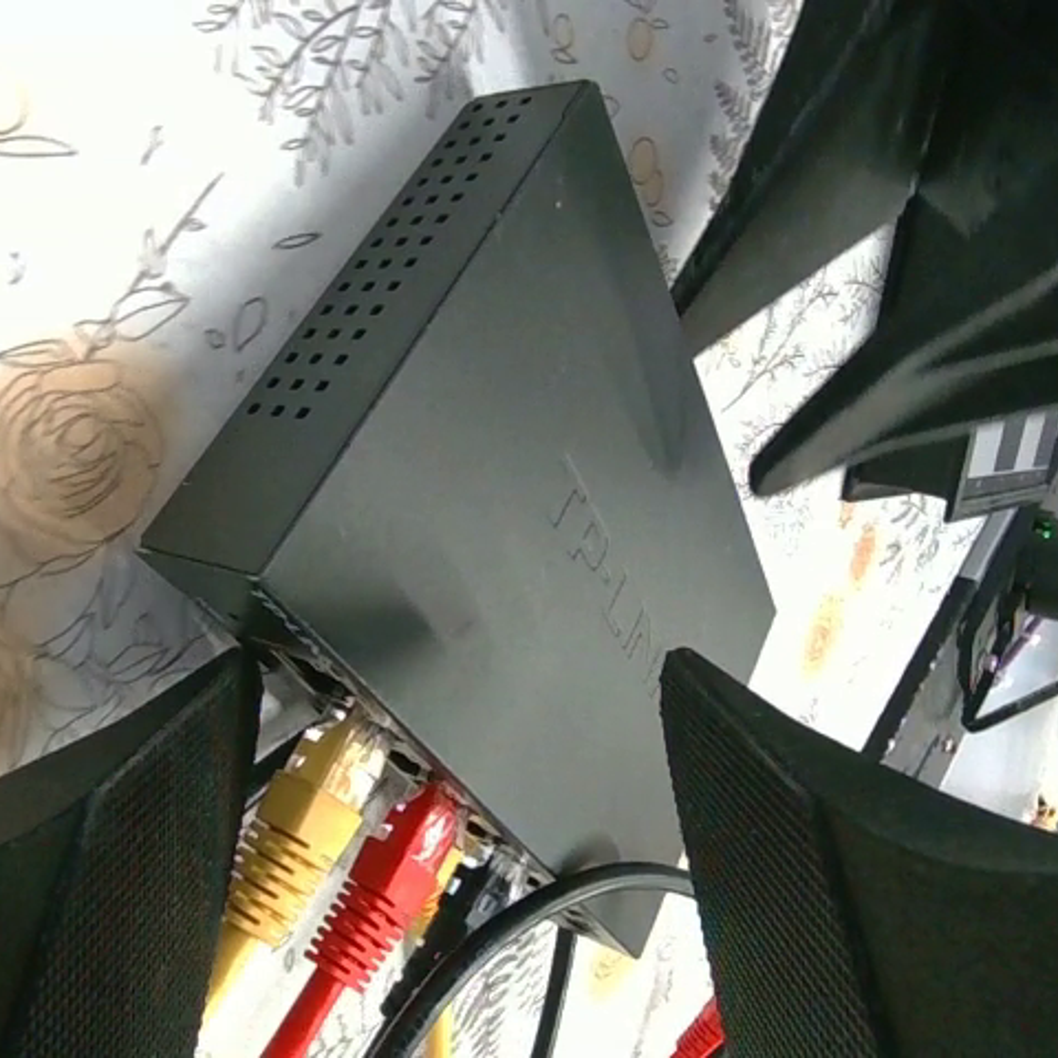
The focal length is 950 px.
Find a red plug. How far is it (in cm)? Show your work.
Pixel: (386, 893)
Edges: (332, 909), (393, 944)
Size in the image = √((393 − 332)² + (944 − 909)²) = 70 px
Physical size ≈ 1.2 cm
Distance = focal length × physical size / size in the image = 950 × 1.2 / 70 = 16.3 cm
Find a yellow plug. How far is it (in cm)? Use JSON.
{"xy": [307, 816], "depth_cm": 13.7}
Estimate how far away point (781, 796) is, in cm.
9.3
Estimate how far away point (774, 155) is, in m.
0.18
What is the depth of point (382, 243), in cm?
15.0
